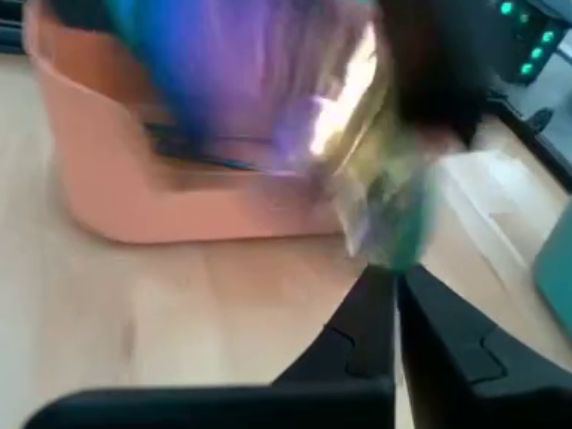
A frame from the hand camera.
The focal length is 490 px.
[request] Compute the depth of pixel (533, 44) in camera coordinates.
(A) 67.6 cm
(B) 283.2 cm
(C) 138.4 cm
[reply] (B)
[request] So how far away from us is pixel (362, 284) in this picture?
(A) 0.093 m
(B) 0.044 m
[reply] (A)
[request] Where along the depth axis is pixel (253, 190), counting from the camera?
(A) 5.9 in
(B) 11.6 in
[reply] (B)
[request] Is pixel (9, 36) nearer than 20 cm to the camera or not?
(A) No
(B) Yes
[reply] (A)
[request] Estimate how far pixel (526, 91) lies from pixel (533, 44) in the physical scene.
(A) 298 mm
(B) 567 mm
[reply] (A)
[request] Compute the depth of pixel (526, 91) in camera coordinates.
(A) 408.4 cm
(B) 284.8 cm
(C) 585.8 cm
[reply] (B)
